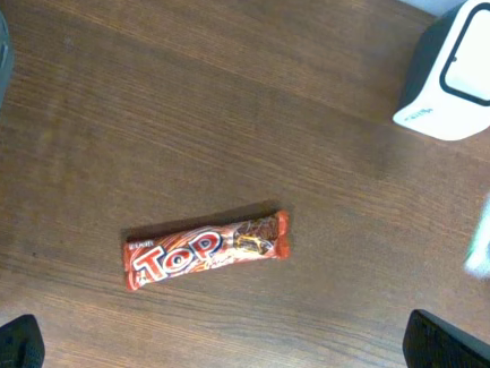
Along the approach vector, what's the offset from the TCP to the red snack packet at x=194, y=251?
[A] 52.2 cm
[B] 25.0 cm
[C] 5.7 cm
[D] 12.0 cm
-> B
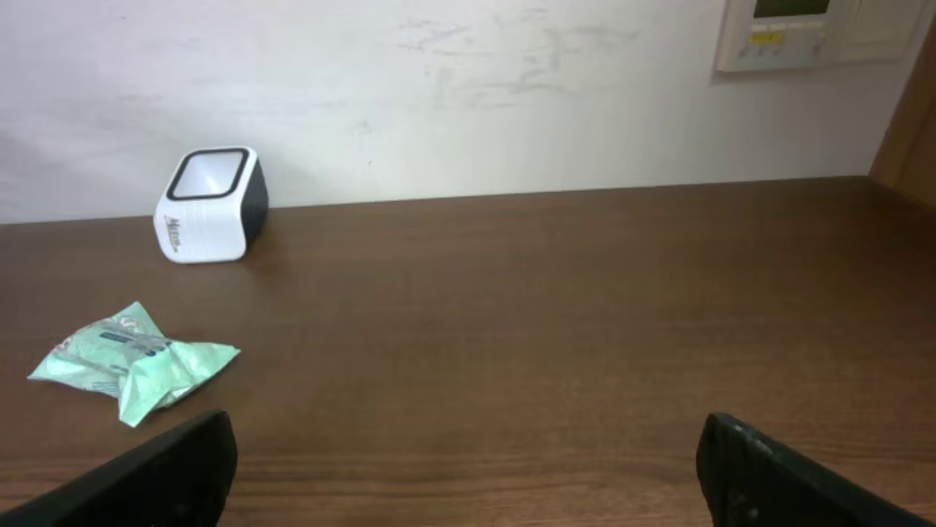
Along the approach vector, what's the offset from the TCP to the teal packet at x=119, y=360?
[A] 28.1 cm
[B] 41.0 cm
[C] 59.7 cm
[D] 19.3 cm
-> D
